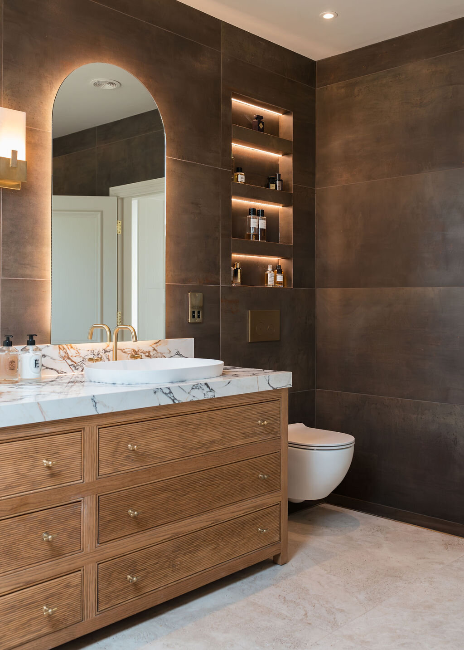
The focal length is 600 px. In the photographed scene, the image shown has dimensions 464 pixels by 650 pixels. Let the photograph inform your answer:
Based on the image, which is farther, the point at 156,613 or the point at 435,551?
the point at 435,551

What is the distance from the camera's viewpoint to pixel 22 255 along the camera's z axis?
2225mm

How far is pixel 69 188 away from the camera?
2371 mm

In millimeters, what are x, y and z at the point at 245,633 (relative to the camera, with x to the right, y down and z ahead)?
(47, 1043, 2014)

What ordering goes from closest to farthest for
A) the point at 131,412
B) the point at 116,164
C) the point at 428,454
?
1. the point at 131,412
2. the point at 116,164
3. the point at 428,454

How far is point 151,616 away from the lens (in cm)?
211

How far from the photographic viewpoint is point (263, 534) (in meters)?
2.43

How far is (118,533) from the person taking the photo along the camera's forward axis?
6.29ft

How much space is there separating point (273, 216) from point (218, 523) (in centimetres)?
181

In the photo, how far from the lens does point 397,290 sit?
3.17 m

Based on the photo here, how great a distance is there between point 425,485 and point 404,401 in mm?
440

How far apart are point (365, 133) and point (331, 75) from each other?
0.44 metres

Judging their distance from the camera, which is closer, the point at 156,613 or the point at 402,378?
the point at 156,613

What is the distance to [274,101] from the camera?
326 cm

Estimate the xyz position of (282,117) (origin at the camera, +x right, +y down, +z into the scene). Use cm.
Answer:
(29, -119, 342)

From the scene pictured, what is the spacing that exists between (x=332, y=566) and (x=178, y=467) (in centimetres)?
94

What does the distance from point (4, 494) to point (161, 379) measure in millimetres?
638

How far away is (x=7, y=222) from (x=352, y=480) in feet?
7.52

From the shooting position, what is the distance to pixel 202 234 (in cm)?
289

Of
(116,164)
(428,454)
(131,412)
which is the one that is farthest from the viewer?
(428,454)

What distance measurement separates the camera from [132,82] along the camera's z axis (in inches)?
102

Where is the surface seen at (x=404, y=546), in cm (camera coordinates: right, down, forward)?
(81, 104, 279)

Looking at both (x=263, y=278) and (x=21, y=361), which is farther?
(x=263, y=278)
